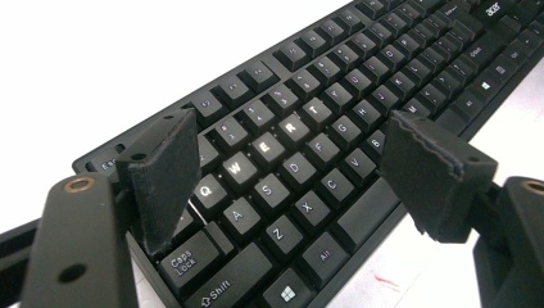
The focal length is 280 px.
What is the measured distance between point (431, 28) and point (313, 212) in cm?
17.0

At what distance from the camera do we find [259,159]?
144mm

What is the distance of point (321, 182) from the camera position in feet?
0.464

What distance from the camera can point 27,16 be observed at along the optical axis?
0.190 meters

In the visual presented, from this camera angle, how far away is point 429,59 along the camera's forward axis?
0.621ft

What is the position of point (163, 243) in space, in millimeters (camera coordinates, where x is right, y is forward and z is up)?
(-32, 81, -26)

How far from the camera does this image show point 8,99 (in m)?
0.161

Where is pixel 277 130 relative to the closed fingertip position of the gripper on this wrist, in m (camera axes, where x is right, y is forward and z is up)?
(-0.002, 0.045, 0.008)

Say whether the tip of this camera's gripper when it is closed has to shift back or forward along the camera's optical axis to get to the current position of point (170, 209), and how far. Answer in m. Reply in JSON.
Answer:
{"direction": "back", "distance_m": 0.023}

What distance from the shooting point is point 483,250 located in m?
0.070

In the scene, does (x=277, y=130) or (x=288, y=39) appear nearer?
(x=277, y=130)

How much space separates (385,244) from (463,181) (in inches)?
3.49

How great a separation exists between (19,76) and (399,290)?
250 mm

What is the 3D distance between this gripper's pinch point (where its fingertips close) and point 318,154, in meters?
0.044

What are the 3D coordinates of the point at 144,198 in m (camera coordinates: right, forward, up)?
(-0.034, 0.073, -0.012)

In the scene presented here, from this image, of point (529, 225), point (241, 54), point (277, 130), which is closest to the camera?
point (529, 225)

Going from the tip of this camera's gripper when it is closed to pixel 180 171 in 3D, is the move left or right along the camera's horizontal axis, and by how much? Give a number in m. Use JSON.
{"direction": "left", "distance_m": 0.035}

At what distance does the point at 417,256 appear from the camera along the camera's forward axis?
0.493 ft

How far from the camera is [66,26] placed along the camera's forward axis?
19.0cm

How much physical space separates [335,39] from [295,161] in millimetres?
97

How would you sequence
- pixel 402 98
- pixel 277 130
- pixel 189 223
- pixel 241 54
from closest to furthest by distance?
pixel 189 223 < pixel 277 130 < pixel 402 98 < pixel 241 54

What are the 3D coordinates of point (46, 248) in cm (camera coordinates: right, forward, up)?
(-4.4, 5.3, -1.8)

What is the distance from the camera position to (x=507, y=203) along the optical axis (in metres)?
0.067

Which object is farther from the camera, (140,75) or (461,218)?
(140,75)

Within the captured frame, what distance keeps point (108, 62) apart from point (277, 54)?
111 mm

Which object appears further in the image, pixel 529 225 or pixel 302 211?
pixel 302 211

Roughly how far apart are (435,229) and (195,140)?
0.084 meters
